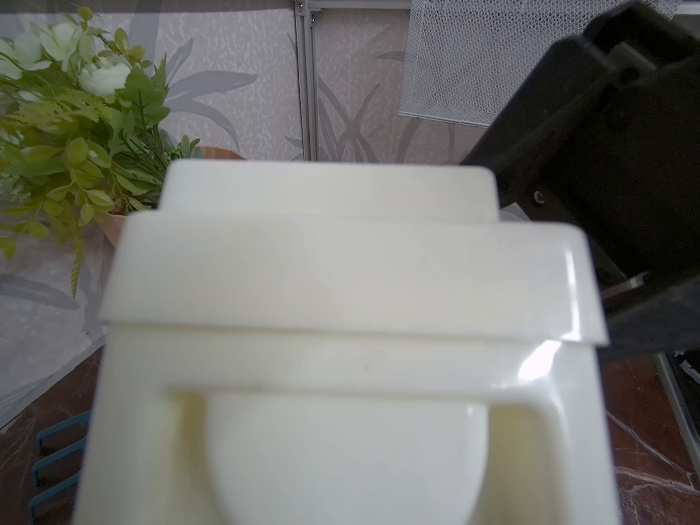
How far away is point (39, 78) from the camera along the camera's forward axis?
227 millimetres

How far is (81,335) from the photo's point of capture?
1.354 ft

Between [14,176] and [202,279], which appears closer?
[202,279]

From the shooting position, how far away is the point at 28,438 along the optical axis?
12.41 inches

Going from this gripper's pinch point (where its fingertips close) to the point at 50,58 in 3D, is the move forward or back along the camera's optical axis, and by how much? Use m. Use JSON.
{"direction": "forward", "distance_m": 0.134}

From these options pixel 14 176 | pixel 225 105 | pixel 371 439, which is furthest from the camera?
pixel 225 105

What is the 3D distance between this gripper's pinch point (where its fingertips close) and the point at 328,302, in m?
0.067

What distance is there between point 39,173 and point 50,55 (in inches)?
3.49

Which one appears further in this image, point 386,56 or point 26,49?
point 386,56

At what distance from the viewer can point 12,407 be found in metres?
0.345

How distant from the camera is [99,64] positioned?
250mm

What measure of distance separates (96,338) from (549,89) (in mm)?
577

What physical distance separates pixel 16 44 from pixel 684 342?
16.53 inches

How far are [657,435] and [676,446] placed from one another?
0.017 meters

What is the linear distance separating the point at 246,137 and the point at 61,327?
1.438ft

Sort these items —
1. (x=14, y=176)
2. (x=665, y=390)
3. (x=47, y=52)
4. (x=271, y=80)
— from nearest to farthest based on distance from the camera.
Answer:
(x=47, y=52)
(x=14, y=176)
(x=665, y=390)
(x=271, y=80)

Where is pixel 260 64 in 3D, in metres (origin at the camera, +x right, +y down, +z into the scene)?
(-0.184, -0.381, 0.599)

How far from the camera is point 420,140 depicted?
0.707 meters

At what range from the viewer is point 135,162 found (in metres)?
0.312

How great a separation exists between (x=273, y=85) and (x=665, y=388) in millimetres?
822

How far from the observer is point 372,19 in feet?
2.029

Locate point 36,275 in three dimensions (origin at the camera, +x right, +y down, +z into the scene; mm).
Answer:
(-387, 15, 351)

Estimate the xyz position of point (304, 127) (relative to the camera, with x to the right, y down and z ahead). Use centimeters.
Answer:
(-12.4, -33.9, 78.4)

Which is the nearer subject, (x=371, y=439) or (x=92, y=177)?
(x=371, y=439)

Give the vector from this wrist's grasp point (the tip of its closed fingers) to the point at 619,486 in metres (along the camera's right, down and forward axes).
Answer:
(0.278, 0.164, 0.213)

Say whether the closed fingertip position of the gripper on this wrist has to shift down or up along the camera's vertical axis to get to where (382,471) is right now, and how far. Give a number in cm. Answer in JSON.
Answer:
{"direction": "up", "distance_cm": 2.1}

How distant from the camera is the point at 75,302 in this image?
0.396m
